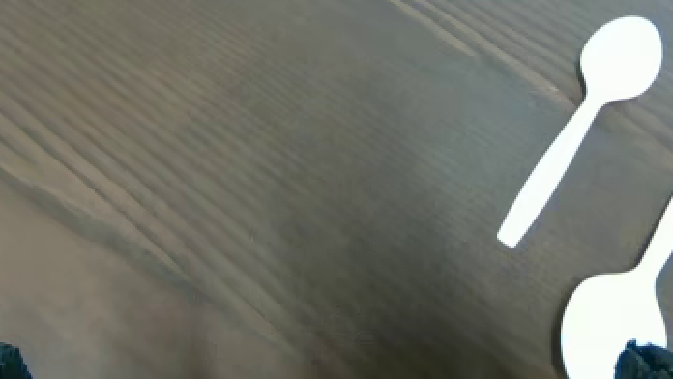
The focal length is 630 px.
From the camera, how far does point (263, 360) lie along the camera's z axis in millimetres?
211

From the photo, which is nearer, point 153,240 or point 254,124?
point 153,240

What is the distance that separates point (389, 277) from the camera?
9.34 inches

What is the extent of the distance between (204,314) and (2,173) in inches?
3.70

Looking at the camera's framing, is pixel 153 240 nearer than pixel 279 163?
Yes

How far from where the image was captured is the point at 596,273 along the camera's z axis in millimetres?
257

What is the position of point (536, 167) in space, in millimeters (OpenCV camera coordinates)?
(89, -10, 283)

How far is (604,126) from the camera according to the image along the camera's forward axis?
1.007 ft

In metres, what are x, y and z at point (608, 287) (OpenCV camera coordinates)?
(0.103, 0.037, 0.244)

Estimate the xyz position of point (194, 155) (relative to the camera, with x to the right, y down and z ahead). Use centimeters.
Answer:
(-5.7, -1.4, 25.1)

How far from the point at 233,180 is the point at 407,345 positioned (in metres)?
0.091

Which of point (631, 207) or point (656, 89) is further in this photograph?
point (656, 89)

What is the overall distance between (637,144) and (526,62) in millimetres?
66

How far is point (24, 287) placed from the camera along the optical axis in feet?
0.682

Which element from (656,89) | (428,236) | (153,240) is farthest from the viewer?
(656,89)

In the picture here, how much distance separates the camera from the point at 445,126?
28.7 cm

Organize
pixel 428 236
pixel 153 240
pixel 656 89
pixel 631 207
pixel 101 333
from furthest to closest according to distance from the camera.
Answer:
pixel 656 89 → pixel 631 207 → pixel 428 236 → pixel 153 240 → pixel 101 333

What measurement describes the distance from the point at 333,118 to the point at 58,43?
0.412ft

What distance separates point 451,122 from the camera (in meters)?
0.288

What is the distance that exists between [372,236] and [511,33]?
0.512 ft

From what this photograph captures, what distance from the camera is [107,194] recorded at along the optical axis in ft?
0.764

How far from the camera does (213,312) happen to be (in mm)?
217

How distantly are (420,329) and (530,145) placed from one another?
0.110m
